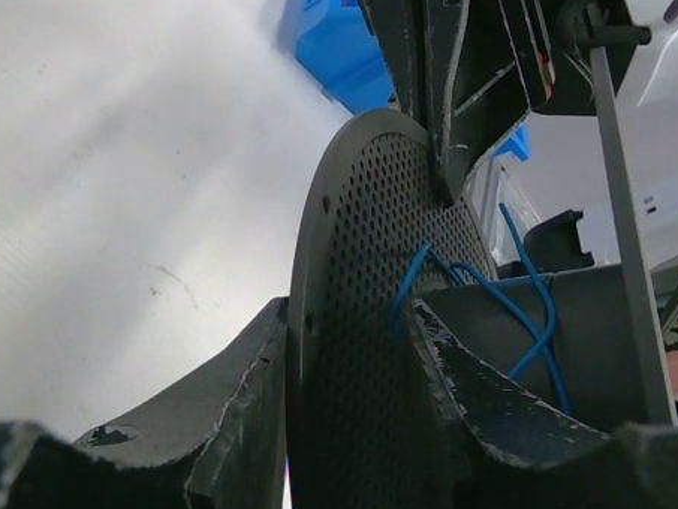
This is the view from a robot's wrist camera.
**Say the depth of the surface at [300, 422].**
The depth is 13.2cm.

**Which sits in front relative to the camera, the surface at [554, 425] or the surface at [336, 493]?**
That's the surface at [554, 425].

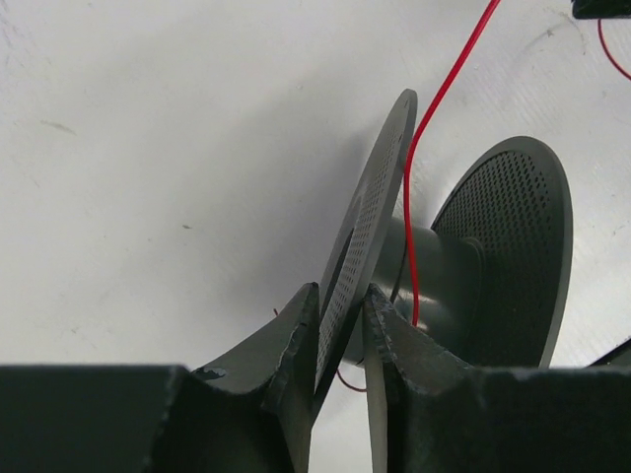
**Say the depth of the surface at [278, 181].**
The depth is 32.5cm.

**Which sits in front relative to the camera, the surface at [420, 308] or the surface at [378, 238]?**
That's the surface at [378, 238].

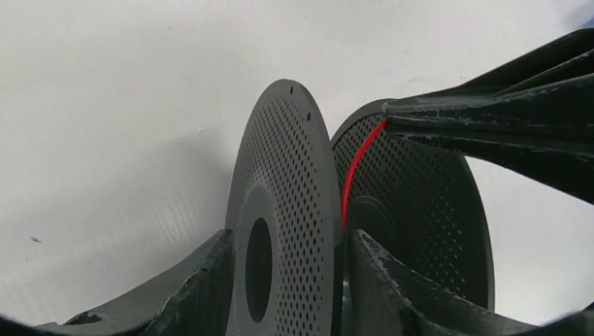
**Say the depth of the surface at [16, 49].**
The depth is 29.2cm.

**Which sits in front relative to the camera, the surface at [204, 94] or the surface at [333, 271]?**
That's the surface at [333, 271].

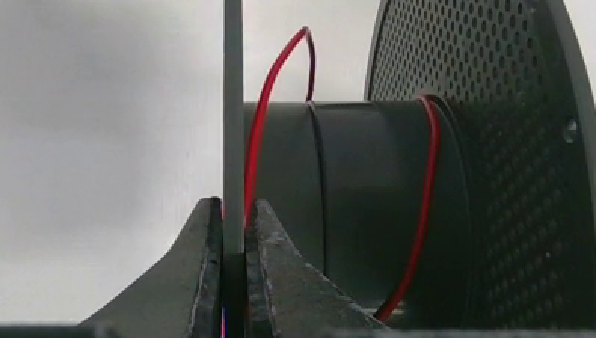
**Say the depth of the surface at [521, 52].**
The depth is 15.3cm.

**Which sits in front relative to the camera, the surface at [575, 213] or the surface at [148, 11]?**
That's the surface at [575, 213].

